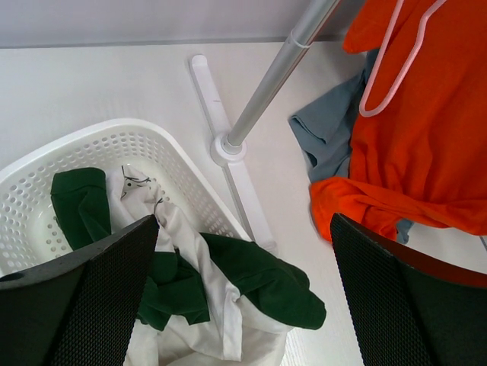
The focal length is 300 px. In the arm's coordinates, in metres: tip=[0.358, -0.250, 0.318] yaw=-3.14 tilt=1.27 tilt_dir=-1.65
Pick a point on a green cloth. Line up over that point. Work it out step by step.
Green cloth: at (276, 286)
Spot straight below the gripper: (196, 270)
Offset right in the picture: about 0.087 m
Offset up in the picture: about -0.020 m
Picture right, in the arm's axes = (cos(yaw), sin(yaw)) = (cos(-3.14), sin(-3.14)) = (-1.000, -0.002)
Picture up, in the arm's axes = (-sin(yaw), cos(yaw)) = (0.002, -1.000)
Move = offset right * picture right + offset up * picture up = 0.087 * (-1.000, -0.002) + (-0.020) * (0.002, -1.000) = (-0.087, 0.020) m
Target = tip + move = (0.358, -0.250) + (-0.087, 0.020) = (0.271, -0.230) m
Length of the move = sqrt((-0.087)^2 + 0.020^2) = 0.089 m
Lined up already (within 0.02 m)? 0.089 >= 0.02, so no
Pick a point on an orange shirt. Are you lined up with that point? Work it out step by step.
Orange shirt: at (418, 162)
Spot straight below the gripper: (196, 270)
Offset right in the picture: about 0.338 m
Offset up in the picture: about 0.169 m
Picture right, in the arm's axes = (cos(yaw), sin(yaw)) = (cos(-3.14), sin(-3.14)) = (-1.000, -0.002)
Picture up, in the arm's axes = (-sin(yaw), cos(yaw)) = (0.002, -1.000)
Move = offset right * picture right + offset up * picture up = 0.338 * (-1.000, -0.002) + 0.169 * (0.002, -1.000) = (-0.338, -0.170) m
Target = tip + move = (0.358, -0.250) + (-0.338, -0.170) = (0.020, -0.420) m
Length of the move = sqrt((-0.338)^2 + (-0.170)^2) = 0.378 m
Lined up (within 0.02 m)? 0.378 >= 0.02, so no
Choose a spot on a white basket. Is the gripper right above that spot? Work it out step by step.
White basket: at (33, 240)
Spot straight below the gripper: (196, 270)
Offset right in the picture: about -0.206 m
Offset up in the picture: about 0.035 m
Picture right, in the arm's axes = (cos(yaw), sin(yaw)) = (cos(-3.14), sin(-3.14)) = (-1.000, -0.002)
Picture up, in the arm's axes = (-sin(yaw), cos(yaw)) = (0.002, -1.000)
Move = offset right * picture right + offset up * picture up = -0.206 * (-1.000, -0.002) + 0.035 * (0.002, -1.000) = (0.206, -0.035) m
Target = tip + move = (0.358, -0.250) + (0.206, -0.035) = (0.564, -0.285) m
Length of the move = sqrt(0.206^2 + (-0.035)^2) = 0.209 m
Lined up (within 0.02 m)? 0.209 >= 0.02, so no
